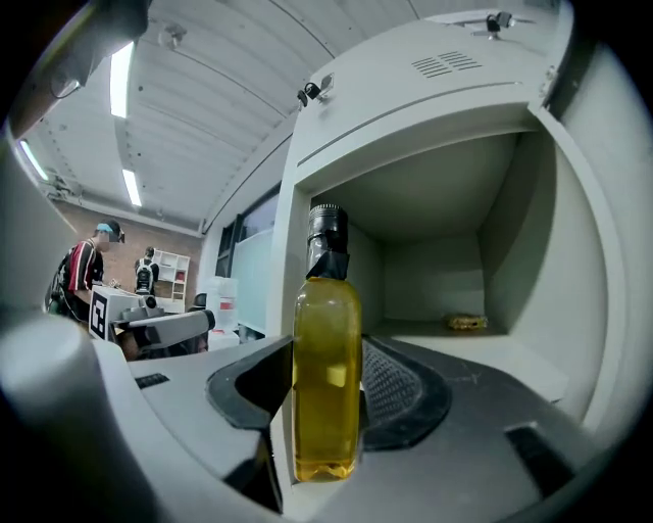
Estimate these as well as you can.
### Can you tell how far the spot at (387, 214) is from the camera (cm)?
27

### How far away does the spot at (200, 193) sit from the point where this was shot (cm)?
237

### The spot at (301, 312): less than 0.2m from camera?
Yes.

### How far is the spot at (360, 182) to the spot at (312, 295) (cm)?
16

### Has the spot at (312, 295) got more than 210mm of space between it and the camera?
No.

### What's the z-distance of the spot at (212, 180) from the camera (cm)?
209

